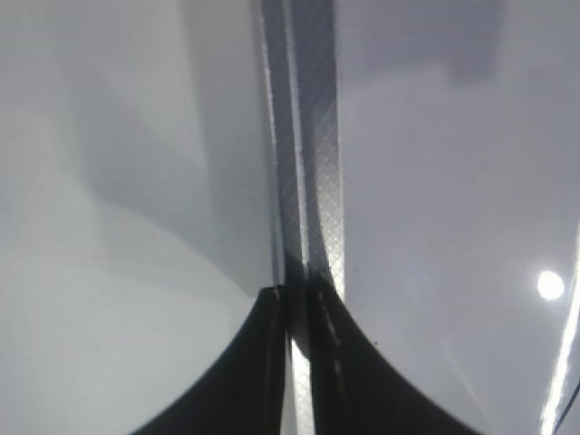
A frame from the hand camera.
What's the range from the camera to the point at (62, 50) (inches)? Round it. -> 4 inches
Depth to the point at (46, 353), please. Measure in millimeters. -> 132 millimeters
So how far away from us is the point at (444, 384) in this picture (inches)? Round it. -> 6 inches
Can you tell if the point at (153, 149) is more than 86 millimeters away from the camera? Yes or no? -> yes
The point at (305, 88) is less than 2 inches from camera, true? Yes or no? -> no
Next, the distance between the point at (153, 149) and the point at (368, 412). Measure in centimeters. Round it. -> 8 centimeters
